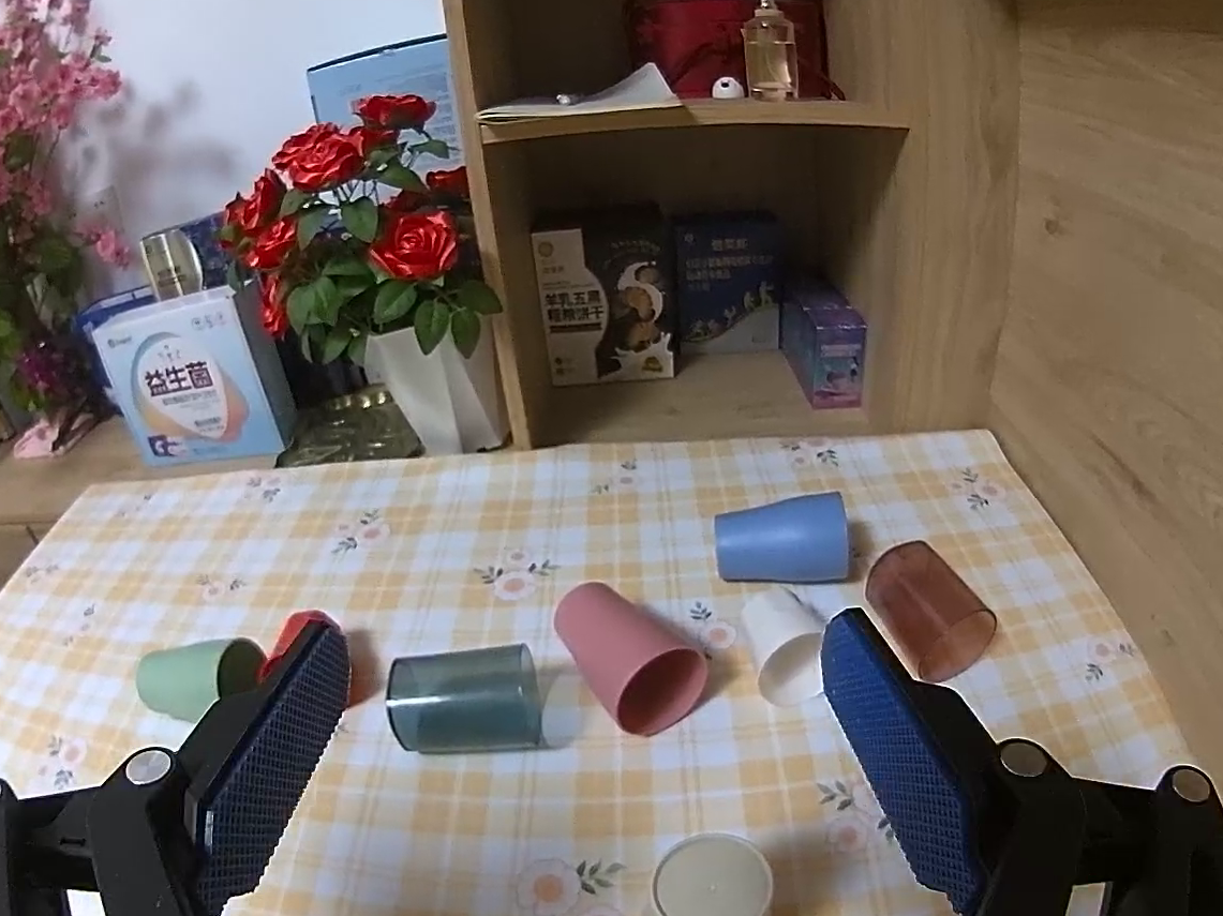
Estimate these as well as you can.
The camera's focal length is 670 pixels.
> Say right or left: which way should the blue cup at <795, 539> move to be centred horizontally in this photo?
left
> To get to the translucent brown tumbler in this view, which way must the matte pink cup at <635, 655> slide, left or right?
right
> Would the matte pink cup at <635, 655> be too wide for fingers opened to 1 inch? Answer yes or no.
yes
